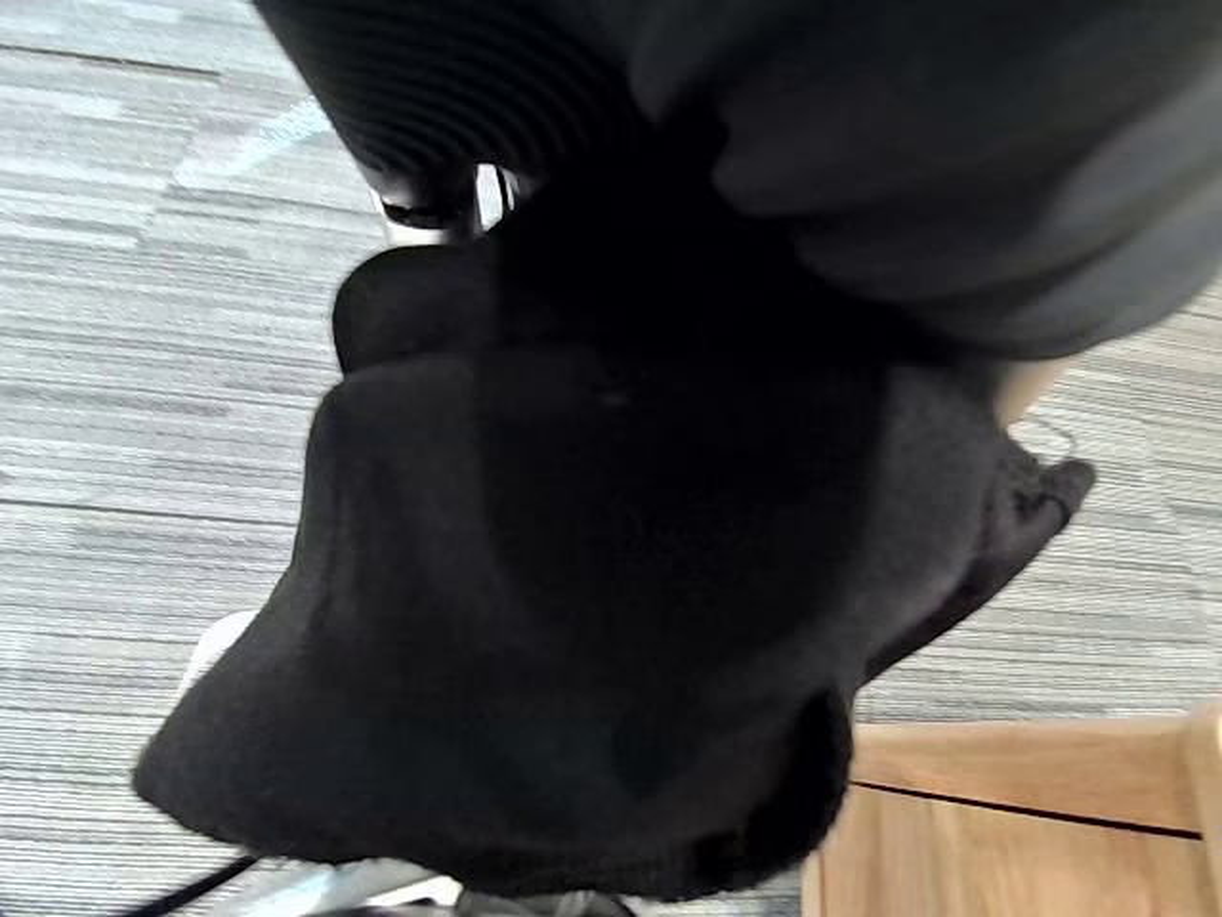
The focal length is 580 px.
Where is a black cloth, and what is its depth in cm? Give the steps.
Pixel: (732, 533)
Opposite edges: (355, 859), (805, 272)
Apparent size = sqrt((805 - 355)^2 + (859 - 272)^2) = 740 px
Physical size: about 9.1 cm
Depth = focal length * physical size / apparent size = 580 * 9.1 / 740 = 7.1 cm
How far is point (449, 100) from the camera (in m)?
0.067
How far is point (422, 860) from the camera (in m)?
0.072
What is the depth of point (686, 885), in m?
0.076
